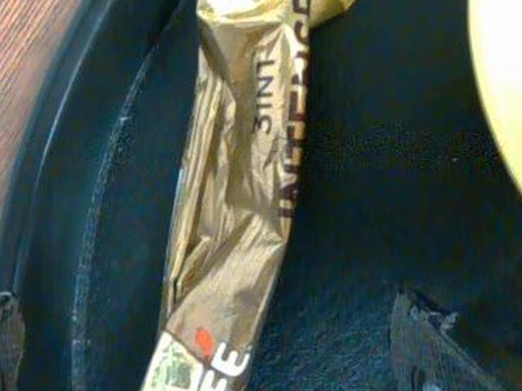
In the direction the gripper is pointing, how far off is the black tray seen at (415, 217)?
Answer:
about 0.033 m
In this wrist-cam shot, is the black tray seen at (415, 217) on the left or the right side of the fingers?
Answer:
right
